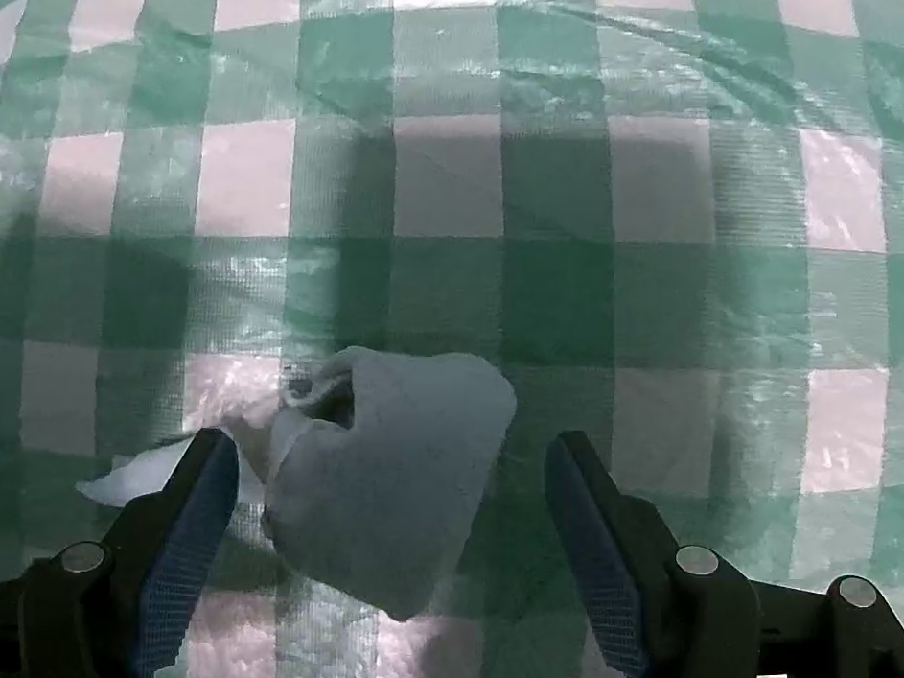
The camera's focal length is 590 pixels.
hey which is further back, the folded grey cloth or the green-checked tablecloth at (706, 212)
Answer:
The green-checked tablecloth
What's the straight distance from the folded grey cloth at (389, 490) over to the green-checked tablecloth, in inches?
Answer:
~4 inches
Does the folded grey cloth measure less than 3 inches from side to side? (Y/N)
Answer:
Y
